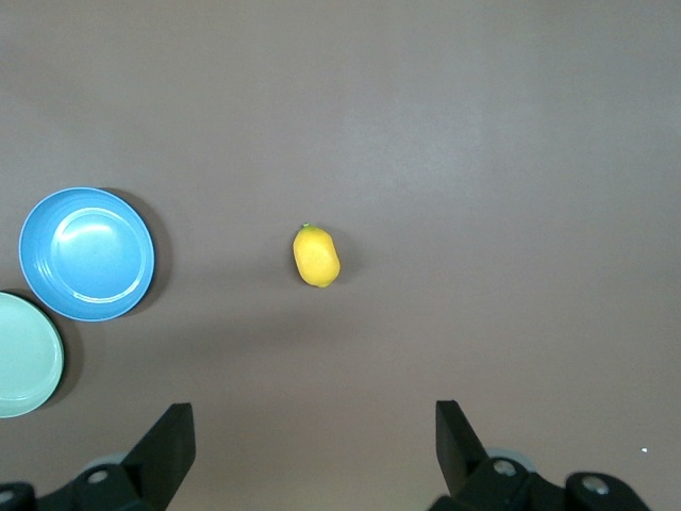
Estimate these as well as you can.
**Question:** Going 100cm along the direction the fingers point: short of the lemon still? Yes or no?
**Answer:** no

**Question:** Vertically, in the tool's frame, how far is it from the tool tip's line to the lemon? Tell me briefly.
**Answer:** Move 0.5cm up.

